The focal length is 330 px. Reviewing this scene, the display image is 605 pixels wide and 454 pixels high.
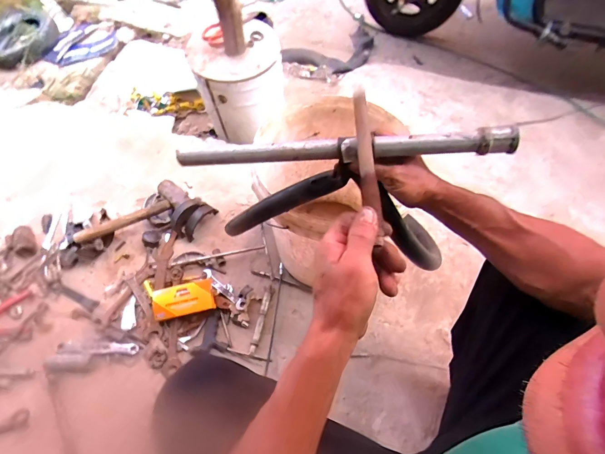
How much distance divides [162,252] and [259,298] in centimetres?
29.8

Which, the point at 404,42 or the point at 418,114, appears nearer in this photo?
the point at 418,114

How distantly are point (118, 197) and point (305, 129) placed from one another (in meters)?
0.646

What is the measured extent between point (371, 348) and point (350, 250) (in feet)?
1.816

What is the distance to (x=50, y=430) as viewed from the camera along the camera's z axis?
701 mm

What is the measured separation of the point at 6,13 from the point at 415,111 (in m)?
2.154

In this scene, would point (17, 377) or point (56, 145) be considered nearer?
point (17, 377)

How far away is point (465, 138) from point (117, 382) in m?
0.851

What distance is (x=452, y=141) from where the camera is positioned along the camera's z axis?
0.407 meters

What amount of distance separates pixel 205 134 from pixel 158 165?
0.377 m

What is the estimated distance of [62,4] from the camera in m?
1.914

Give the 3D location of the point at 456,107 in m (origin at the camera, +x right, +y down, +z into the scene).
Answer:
(0.612, -0.474, 1.297)

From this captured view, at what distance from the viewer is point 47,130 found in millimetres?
1155

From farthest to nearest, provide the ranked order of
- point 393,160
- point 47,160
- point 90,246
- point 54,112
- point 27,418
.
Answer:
point 54,112 > point 47,160 > point 90,246 > point 27,418 > point 393,160

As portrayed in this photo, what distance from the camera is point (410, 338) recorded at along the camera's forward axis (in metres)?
0.781

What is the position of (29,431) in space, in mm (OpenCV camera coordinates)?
(-587, 441, 701)

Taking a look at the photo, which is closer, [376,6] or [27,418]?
[27,418]

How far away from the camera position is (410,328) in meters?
0.795

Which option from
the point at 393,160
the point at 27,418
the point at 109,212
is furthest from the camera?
the point at 109,212

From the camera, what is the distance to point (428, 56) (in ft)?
5.406

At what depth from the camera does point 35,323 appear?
802 millimetres

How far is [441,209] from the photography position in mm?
441

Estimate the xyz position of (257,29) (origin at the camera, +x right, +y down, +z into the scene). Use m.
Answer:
(-0.139, -0.608, 1.001)
